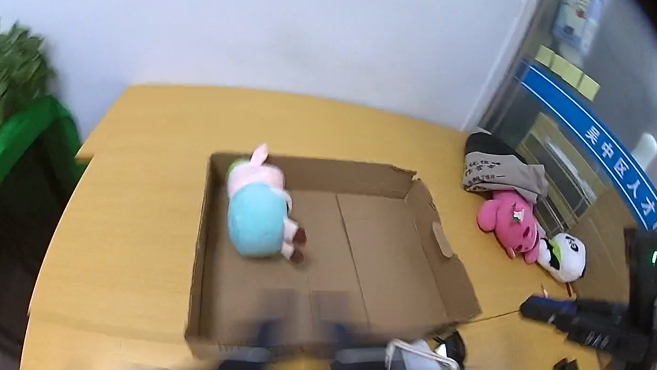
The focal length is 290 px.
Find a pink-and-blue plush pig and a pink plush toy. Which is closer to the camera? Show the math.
Pink-and-blue plush pig: pixel (257, 215), depth ≈ 41.6 cm
Pink plush toy: pixel (509, 222), depth ≈ 59.3 cm
Compare the depths: 41.6 < 59.3
Closer: pink-and-blue plush pig
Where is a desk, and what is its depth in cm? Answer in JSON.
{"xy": [151, 159], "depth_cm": 57.7}
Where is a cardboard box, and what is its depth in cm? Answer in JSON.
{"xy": [450, 267], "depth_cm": 47.7}
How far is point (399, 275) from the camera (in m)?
0.513
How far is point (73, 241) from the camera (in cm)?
40.6
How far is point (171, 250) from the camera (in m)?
0.450
